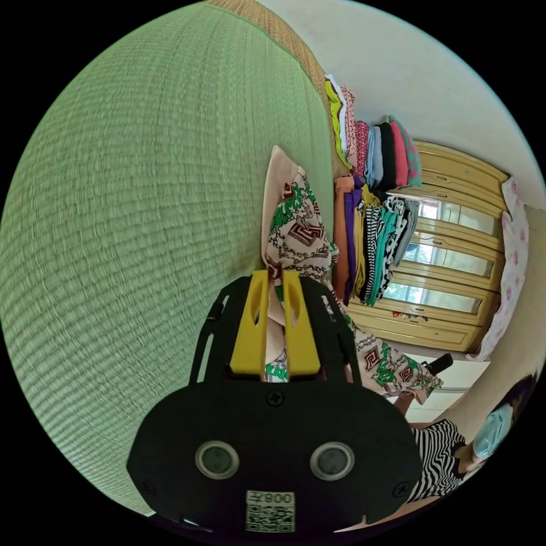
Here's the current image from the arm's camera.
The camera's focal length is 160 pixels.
Question: Out of point (216, 353) and point (164, 282), which one is the farther away?
Answer: point (164, 282)

Question: How much further away from here is point (393, 312) than point (347, 199), in metres?
Answer: 0.782m

Question: What's the spatial distance between point (287, 154) and point (347, 199), in metres?
Answer: 0.287m

Question: Estimate how far from the lens point (287, 154) is. I need it in metres.
Answer: 0.182m

Question: Distance from camera: which is greater, point (387, 220) or point (272, 166)?
Answer: point (387, 220)

Question: Next, the distance between point (387, 220) and point (393, 312). I need it in metres.
Answer: 1.148m

